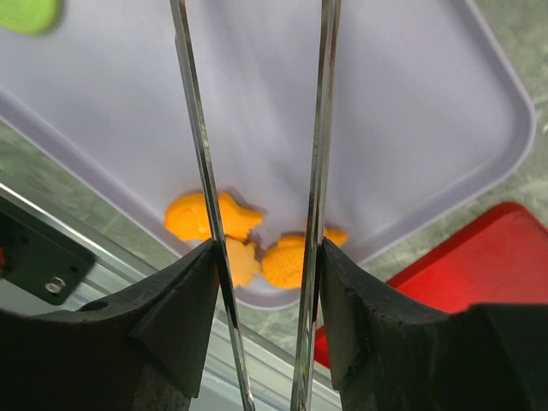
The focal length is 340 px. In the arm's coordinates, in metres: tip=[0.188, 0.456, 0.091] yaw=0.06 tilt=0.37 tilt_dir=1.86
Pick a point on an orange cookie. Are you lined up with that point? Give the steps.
Orange cookie: at (187, 222)
Where the gripper would land: (283, 177)
Error right in the picture ≈ -0.061 m
Error up in the picture ≈ -0.026 m
Picture right, in the arm's axes = (cos(yaw), sin(yaw)) = (cos(0.06), sin(0.06)) = (0.998, 0.060)
Picture up, in the arm's axes = (-sin(yaw), cos(yaw)) = (-0.060, 0.998)
Move = error right · picture right + error up · picture up = -0.061 · (0.998, 0.060) + (-0.026) · (-0.060, 0.998) = (-0.059, -0.030) m
Goal = tip + move = (0.188, 0.456) + (-0.059, -0.030) = (0.129, 0.426) m
Distance to move = √((-0.059)² + (-0.030)²) = 0.066 m
Lined up (within 0.02 m)? 0.066 ≥ 0.02, so no
